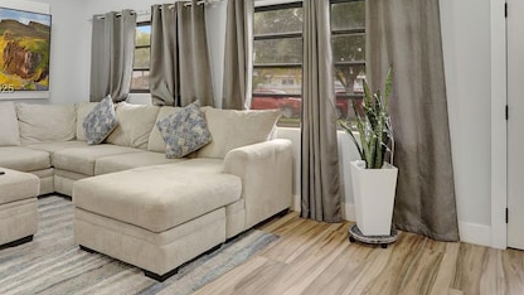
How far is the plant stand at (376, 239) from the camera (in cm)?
300.5
